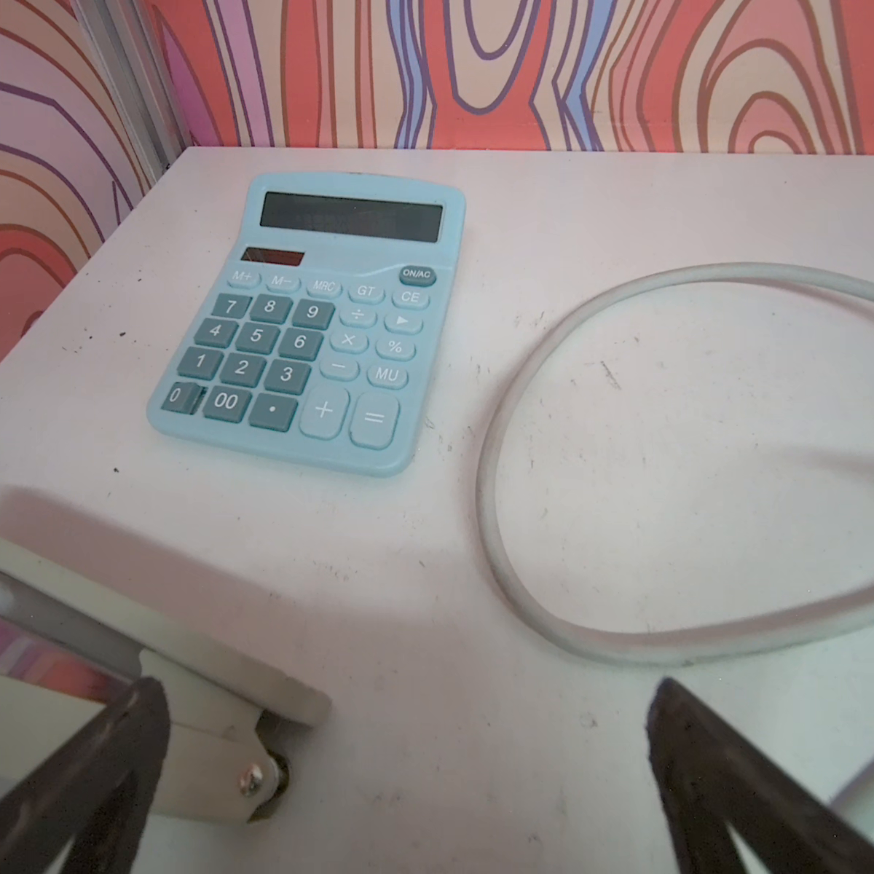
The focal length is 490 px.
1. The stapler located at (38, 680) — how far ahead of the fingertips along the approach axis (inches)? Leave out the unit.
1.1
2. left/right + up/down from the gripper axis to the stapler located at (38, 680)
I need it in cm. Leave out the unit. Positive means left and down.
+9.9, +2.9
